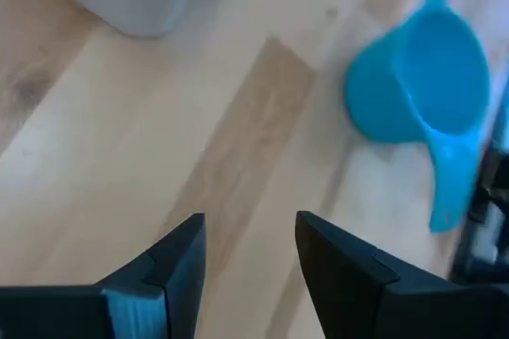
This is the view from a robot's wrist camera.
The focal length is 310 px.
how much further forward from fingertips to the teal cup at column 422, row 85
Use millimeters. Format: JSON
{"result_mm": 147}
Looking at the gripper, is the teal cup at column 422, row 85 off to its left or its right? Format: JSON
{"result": "right"}
